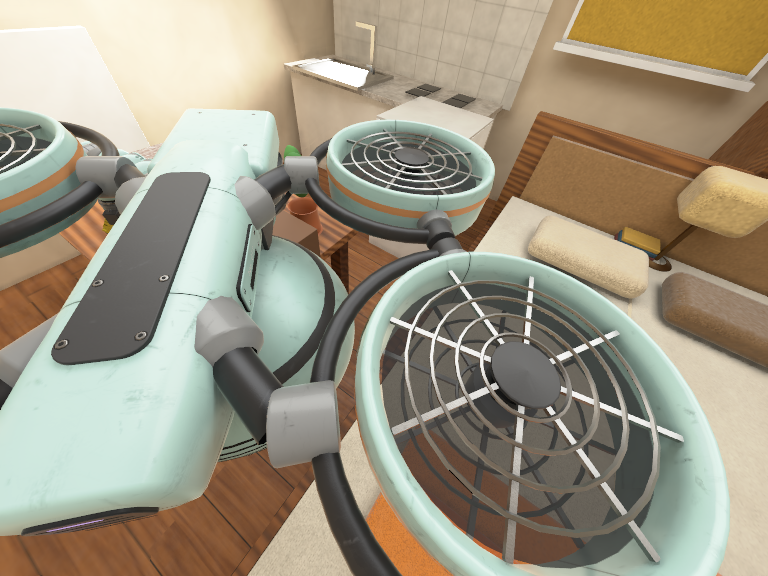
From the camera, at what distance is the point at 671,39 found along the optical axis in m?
1.663

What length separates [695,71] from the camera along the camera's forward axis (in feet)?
5.403

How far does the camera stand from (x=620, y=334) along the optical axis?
22.6 cm

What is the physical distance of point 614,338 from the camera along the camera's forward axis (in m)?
0.230

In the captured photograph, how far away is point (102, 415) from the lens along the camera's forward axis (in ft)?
0.471

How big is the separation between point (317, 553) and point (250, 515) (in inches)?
26.96

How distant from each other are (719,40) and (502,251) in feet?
5.724

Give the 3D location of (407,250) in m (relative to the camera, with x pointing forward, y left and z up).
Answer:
(2.183, -0.188, 0.300)

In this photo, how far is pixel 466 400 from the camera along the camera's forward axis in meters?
0.178

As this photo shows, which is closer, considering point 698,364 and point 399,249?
point 698,364

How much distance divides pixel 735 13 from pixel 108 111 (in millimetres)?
3628

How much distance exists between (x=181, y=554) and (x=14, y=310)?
184.8 cm

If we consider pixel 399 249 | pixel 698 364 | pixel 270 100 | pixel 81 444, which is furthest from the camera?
pixel 270 100

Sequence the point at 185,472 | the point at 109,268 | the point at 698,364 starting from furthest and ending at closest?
1. the point at 698,364
2. the point at 109,268
3. the point at 185,472

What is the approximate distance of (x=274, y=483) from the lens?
1.273 metres

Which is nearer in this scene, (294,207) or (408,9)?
(294,207)

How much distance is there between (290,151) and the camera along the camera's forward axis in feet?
3.483

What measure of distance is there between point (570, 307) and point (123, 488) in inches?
13.10

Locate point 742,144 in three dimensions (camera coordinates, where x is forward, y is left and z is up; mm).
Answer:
(1590, -2092, 837)

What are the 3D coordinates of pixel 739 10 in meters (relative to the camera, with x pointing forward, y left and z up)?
(1.485, -1.937, 1.512)

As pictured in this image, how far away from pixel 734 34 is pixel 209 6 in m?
3.297

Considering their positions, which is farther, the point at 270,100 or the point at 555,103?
the point at 270,100

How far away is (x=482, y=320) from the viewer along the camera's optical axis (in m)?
0.219
